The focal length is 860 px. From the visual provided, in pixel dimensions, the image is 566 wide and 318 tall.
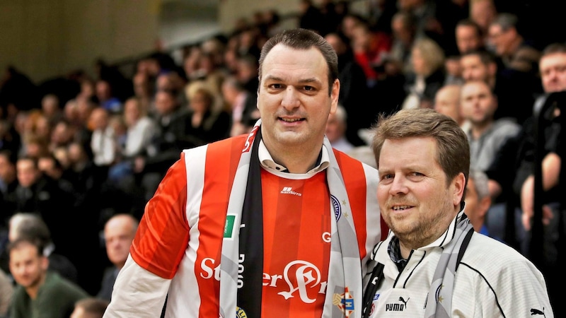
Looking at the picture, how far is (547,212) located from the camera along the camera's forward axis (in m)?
4.85

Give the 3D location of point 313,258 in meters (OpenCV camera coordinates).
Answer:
(0.11, 0.35, 3.01)

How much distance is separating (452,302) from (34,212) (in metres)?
7.39

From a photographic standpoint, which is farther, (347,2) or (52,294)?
(347,2)

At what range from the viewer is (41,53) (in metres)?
18.0

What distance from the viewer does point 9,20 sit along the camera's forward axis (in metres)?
17.6

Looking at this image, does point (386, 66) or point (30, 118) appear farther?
point (30, 118)

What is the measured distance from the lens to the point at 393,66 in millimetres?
9055

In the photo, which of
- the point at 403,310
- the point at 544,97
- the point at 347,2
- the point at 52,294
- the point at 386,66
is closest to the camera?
the point at 403,310

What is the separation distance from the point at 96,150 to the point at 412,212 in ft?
30.4

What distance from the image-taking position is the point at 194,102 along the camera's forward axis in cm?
959

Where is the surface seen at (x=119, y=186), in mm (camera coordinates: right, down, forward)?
(-1730, 295, 9086)

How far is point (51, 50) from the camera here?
18141 millimetres

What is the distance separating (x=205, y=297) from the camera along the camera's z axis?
2982 mm

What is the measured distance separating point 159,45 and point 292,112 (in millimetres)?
13828

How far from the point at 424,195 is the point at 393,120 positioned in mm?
303

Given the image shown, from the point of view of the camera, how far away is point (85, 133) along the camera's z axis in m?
12.1

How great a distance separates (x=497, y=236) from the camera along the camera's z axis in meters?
5.41

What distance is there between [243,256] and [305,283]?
234mm

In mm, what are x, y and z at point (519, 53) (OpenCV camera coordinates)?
(2070, -925, 7527)

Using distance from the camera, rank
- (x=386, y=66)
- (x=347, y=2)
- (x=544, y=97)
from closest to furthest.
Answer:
(x=544, y=97) < (x=386, y=66) < (x=347, y=2)

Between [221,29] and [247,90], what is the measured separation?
7720mm

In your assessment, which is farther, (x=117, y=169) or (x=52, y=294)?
(x=117, y=169)
